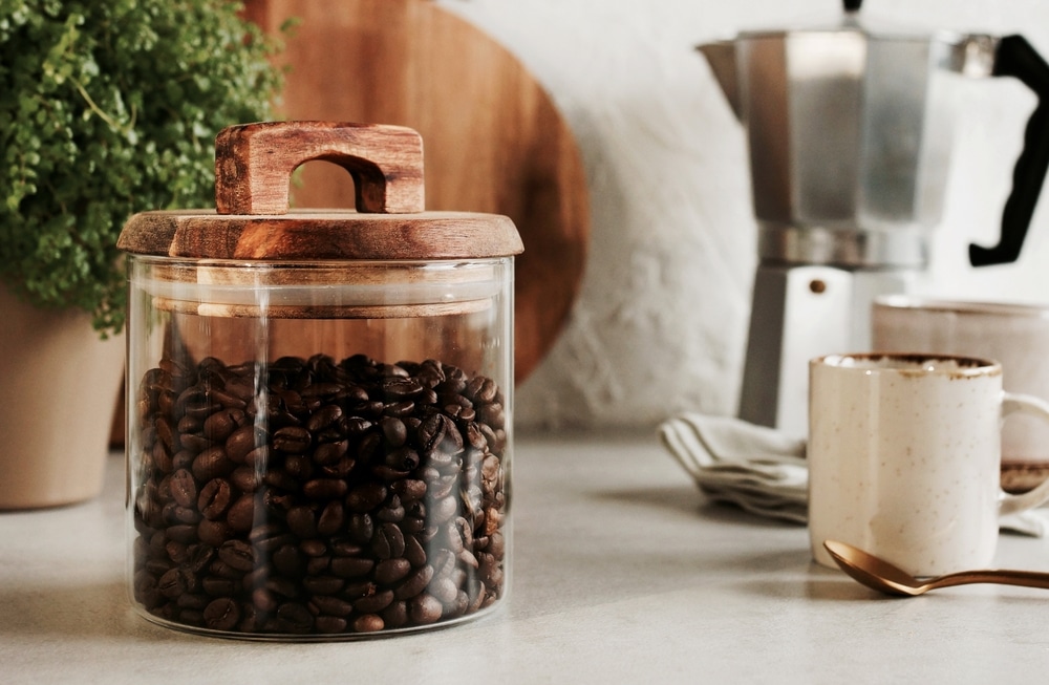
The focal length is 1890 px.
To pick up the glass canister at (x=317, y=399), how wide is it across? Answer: about 4.2 in
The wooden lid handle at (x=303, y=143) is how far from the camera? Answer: about 21.0 in
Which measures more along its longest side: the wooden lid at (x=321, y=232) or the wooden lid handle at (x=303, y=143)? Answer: the wooden lid
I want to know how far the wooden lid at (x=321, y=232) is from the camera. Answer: about 19.7 in
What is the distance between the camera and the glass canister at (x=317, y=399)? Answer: about 20.5 in
